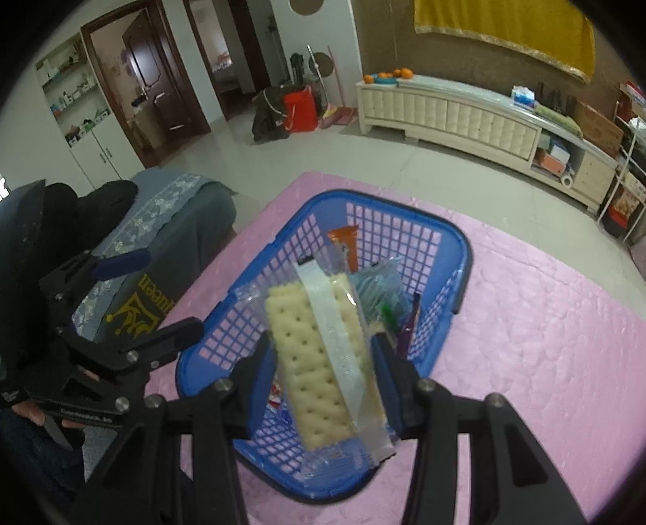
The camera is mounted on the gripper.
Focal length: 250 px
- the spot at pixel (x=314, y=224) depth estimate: 275 mm
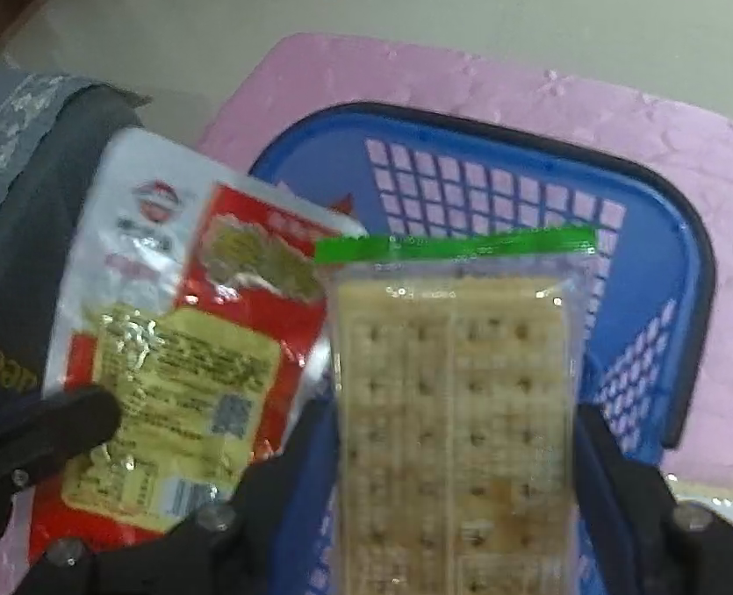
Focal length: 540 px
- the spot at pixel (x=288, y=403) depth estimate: 160 mm
